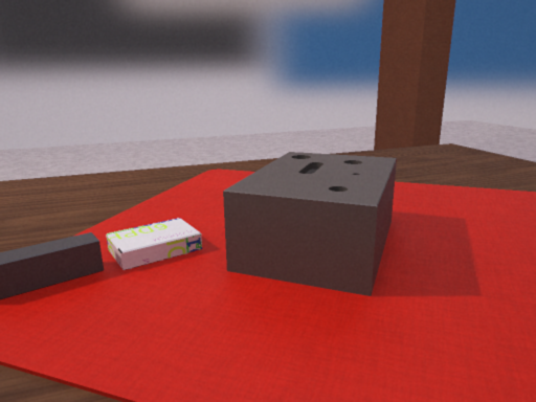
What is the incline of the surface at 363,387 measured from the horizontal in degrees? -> ~0 deg
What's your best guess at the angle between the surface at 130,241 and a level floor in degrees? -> ~0 deg
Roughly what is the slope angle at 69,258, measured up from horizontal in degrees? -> ~90 deg
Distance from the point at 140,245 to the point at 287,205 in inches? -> ~3.8 inches
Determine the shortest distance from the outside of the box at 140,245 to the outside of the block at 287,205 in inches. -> ~1.1 inches
